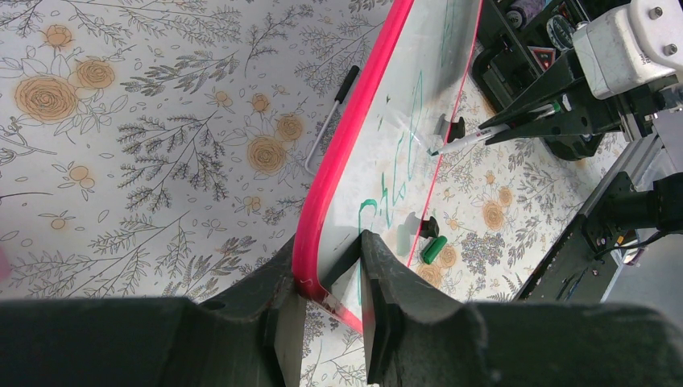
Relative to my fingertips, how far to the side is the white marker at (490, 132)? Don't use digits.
Fourteen centimetres to the right.
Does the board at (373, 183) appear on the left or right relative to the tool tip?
Right.
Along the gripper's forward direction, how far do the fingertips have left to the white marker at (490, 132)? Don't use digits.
Seventeen centimetres.
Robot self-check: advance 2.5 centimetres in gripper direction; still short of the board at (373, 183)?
No.
